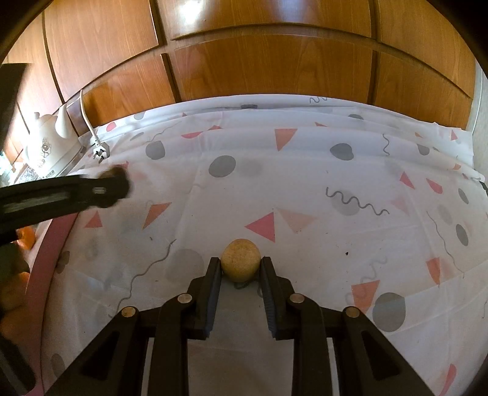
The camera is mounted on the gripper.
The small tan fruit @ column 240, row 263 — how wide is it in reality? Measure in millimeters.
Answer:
26 millimeters
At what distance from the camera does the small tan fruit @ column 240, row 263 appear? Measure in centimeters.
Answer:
10.9 centimeters
